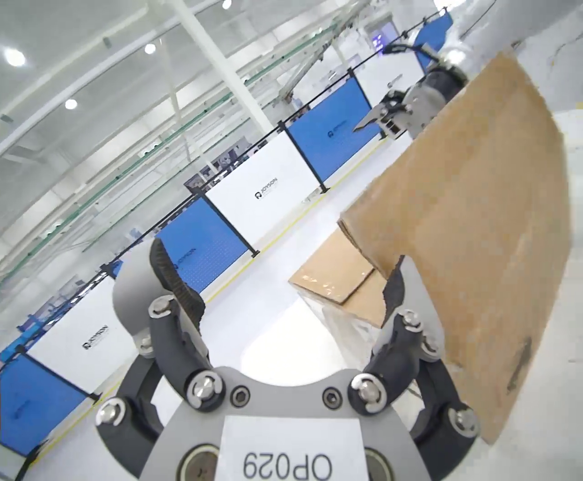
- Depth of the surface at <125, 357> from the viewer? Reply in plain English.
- The camera is 2.7 meters from the surface at <125, 357>.
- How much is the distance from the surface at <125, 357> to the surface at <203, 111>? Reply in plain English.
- ~7.0 meters
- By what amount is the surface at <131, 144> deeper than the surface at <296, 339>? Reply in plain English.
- By about 5.4 meters.
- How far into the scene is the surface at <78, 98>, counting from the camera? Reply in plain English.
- Maybe 4.4 meters.
